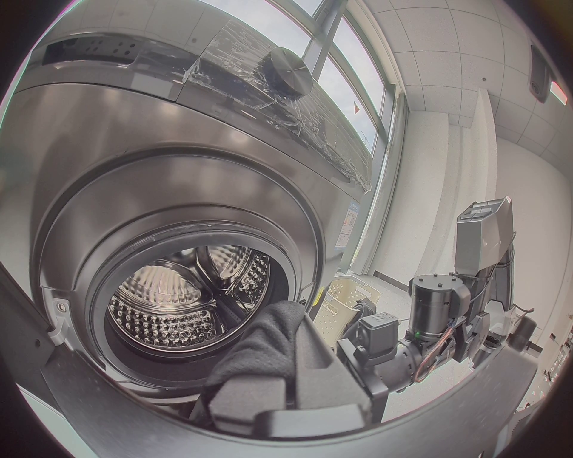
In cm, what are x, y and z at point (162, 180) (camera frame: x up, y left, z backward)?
(3.9, 9.8, -10.0)

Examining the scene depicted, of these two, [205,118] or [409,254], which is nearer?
[205,118]

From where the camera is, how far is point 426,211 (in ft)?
5.487

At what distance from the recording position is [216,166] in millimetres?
125

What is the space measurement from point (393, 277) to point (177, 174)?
8.607 feet

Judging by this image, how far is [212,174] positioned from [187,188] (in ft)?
0.084

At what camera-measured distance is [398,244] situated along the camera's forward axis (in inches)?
75.62

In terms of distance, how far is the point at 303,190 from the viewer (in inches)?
7.84

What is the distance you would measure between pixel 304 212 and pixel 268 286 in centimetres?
20.0

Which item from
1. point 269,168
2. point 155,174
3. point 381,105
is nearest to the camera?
point 155,174

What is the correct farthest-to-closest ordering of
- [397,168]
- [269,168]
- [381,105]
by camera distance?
[397,168] → [381,105] → [269,168]

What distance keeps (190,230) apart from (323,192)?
0.186m

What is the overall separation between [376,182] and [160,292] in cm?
225.5

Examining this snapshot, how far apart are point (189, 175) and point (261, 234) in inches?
4.01

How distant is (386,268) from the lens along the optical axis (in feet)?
6.677

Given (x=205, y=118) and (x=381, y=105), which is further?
(x=381, y=105)

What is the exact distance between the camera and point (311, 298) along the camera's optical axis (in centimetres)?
33.7

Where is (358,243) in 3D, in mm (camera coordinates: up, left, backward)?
(-193, -964, -1950)

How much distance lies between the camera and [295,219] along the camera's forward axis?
216 millimetres

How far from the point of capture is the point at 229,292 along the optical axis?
21.36 inches

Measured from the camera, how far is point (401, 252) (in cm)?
189.9

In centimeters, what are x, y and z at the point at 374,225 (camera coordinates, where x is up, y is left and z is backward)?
(4.7, -120.0, -192.4)

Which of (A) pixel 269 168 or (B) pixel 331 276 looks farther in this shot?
(B) pixel 331 276
